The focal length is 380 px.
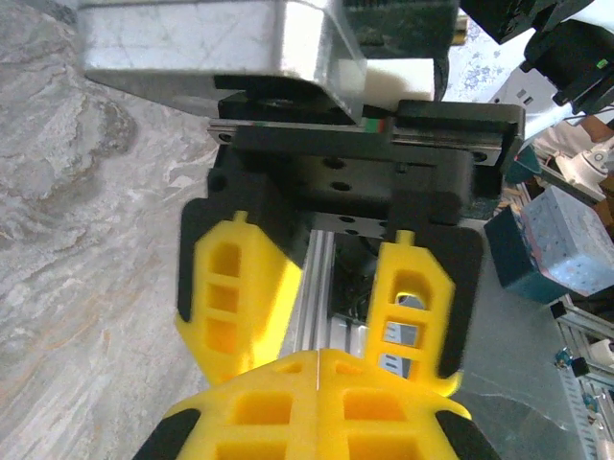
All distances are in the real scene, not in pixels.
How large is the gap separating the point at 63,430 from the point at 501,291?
700 mm

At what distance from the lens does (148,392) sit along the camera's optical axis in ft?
1.170

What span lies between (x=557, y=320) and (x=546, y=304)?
0.036 meters

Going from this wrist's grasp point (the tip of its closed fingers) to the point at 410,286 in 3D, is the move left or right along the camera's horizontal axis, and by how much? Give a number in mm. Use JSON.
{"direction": "right", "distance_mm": 27}

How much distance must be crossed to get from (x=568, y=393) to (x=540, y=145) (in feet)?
3.020

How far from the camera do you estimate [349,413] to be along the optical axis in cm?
7.1

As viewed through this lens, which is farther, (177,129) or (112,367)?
(177,129)

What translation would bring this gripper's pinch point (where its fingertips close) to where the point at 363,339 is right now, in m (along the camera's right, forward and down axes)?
(0.068, 0.413, 0.112)

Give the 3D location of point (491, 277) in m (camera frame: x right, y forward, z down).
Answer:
(0.349, 0.727, 0.091)

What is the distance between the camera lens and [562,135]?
135.0 cm

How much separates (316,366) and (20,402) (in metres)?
0.355

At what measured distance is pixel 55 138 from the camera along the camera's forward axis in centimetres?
47.2

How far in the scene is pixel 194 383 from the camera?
38.0 centimetres

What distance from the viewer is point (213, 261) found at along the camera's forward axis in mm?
117

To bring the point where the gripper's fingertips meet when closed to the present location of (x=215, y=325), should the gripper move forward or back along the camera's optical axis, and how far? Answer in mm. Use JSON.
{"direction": "forward", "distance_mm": 26}

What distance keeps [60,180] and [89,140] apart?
0.080 meters

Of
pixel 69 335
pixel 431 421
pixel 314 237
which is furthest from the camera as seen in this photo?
pixel 314 237

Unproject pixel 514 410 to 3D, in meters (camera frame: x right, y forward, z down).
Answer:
(0.303, 0.555, 0.269)

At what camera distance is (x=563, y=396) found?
62.4 cm

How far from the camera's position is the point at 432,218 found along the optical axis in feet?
0.330

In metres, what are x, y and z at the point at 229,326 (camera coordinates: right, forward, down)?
(-0.027, 0.122, 0.031)

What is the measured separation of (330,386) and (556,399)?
2.353 feet

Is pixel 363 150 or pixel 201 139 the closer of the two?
pixel 363 150

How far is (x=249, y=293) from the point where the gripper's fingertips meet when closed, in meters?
0.033

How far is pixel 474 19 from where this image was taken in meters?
0.175

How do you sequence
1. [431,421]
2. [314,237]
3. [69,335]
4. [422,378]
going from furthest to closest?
1. [314,237]
2. [69,335]
3. [422,378]
4. [431,421]
